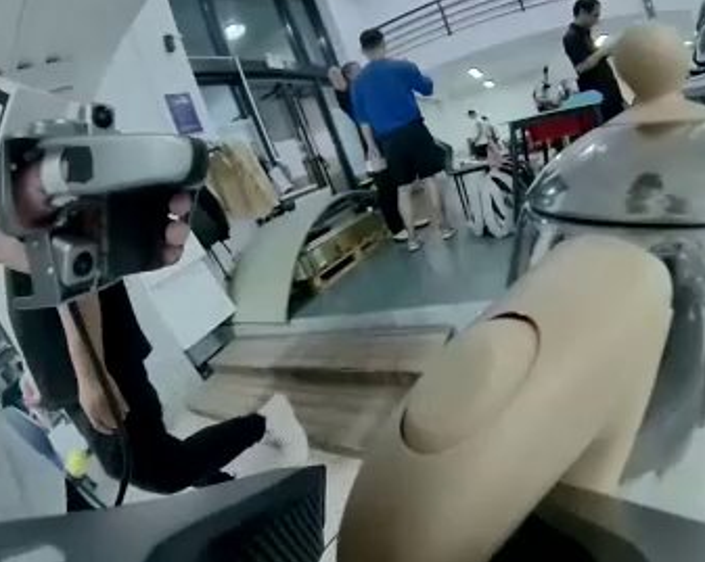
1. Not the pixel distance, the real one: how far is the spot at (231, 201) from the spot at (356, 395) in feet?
8.5 ft
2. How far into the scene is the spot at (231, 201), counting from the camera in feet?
10.5 ft
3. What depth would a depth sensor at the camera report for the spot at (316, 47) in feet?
17.5 ft
